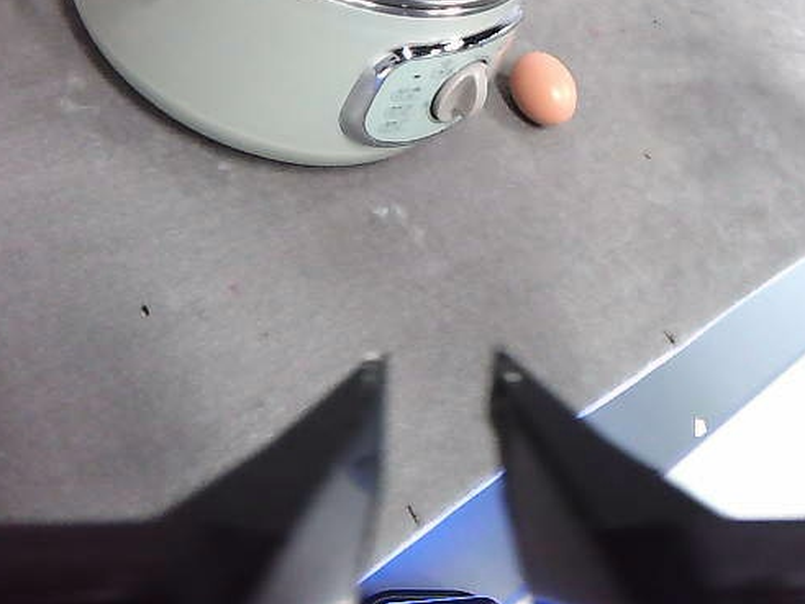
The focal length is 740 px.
Question: Would it be wrong to say the gripper is to the left of the egg near 543,82 in the wrist camera image?
Answer: No

Question: Is the statement 'the egg near 543,82 is to the left of the gripper, as the camera sees it' false or true?
Answer: False

